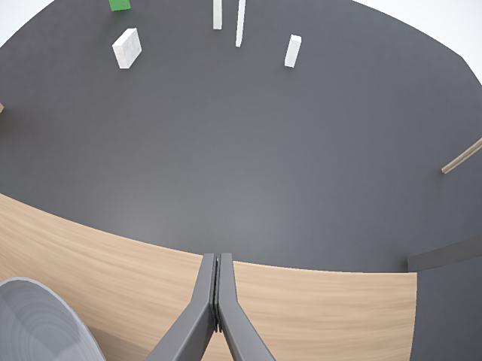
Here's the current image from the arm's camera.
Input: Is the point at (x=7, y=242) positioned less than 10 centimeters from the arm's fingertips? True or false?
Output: False
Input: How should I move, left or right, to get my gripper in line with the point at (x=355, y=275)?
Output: right
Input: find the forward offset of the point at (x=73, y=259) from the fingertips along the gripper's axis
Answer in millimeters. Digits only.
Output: 72
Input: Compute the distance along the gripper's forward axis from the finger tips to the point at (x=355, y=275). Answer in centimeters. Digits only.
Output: 7.3
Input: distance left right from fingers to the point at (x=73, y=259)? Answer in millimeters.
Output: left 163
